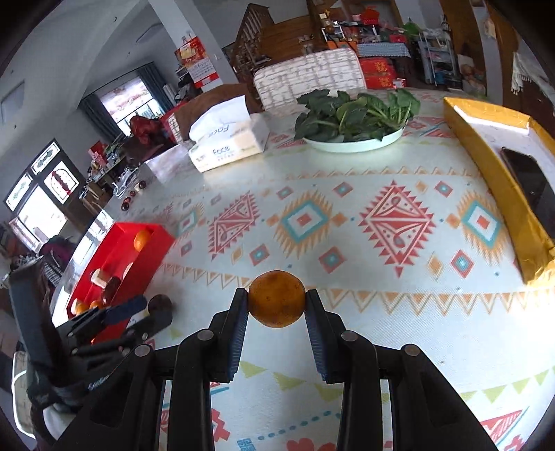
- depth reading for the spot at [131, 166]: 301.3 cm
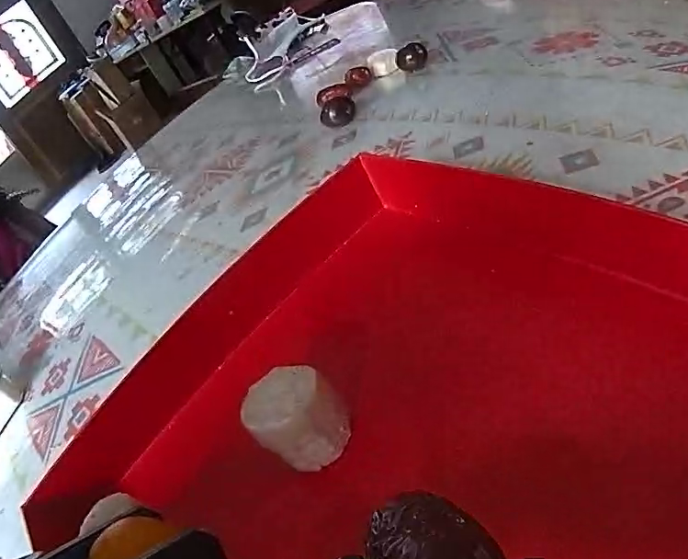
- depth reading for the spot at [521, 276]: 21.5 cm
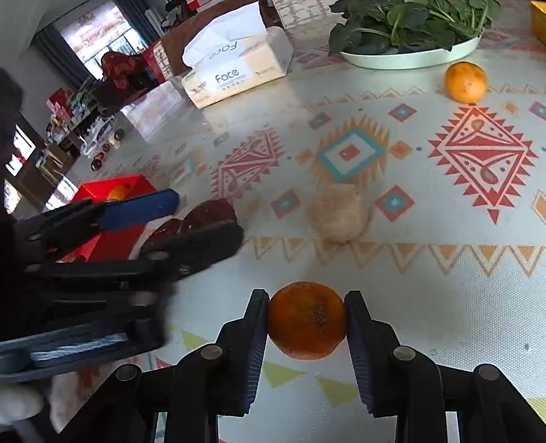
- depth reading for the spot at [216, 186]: 24.4 cm
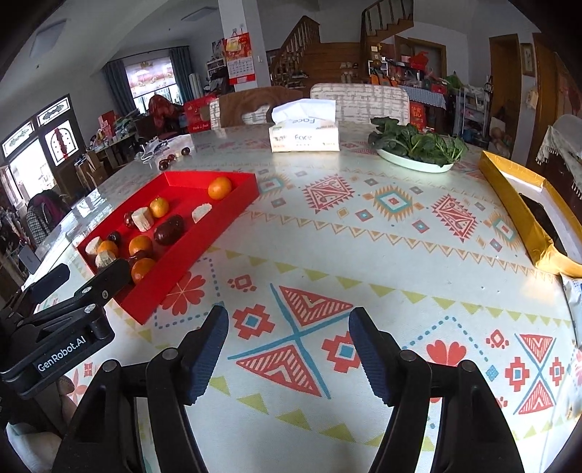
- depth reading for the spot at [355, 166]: 35.4 cm
